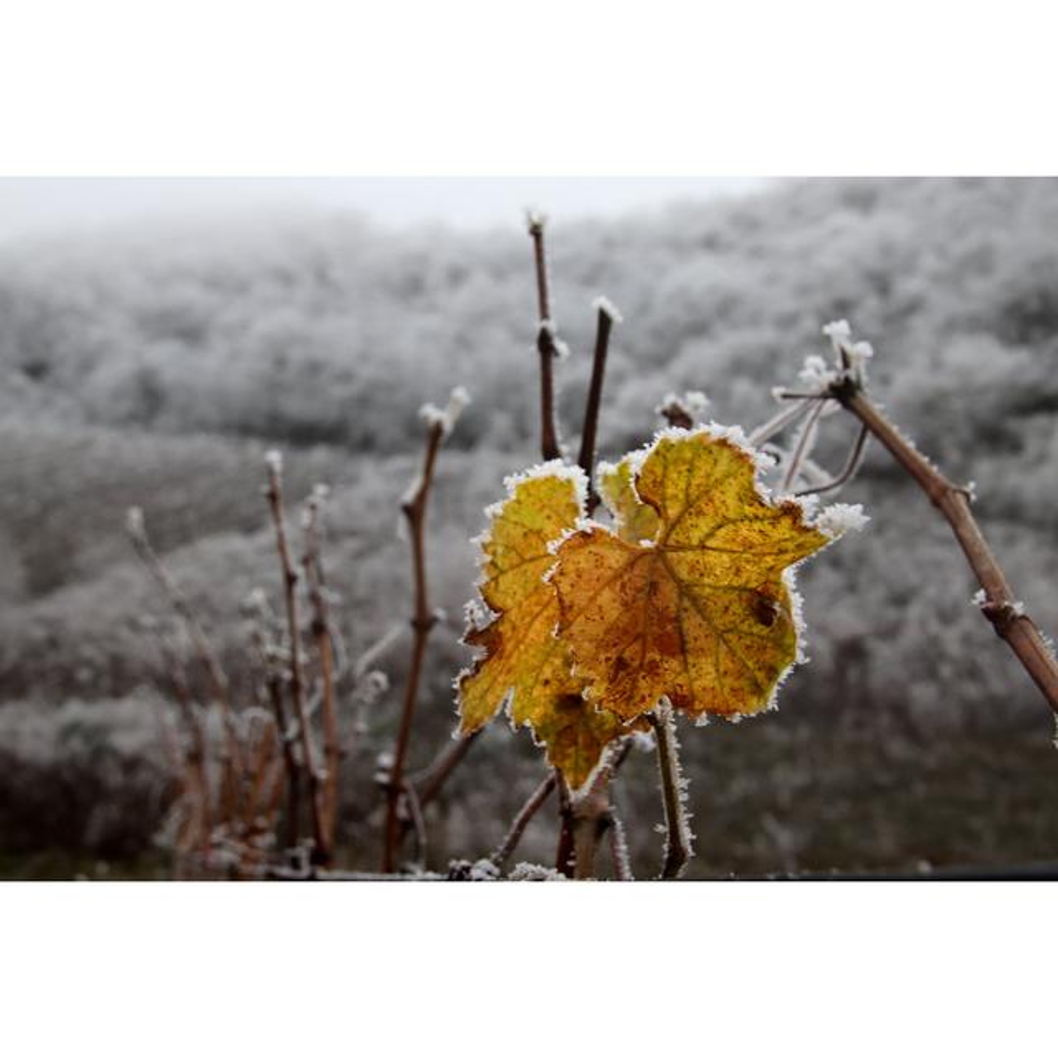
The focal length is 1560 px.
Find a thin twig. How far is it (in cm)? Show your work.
Position in the image: (419, 638)
Edge pixels: (389, 873), (435, 420)
Apparent size = sqrt((435 - 389)^2 + (873 - 420)^2) = 455 px
Real size: about 18.0 cm
Distance from the camera = focal length * real size / apparent size = 1560 * 18.0 / 455 = 61.7 cm
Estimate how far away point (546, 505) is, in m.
0.40
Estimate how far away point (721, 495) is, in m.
0.37
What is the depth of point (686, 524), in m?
0.38
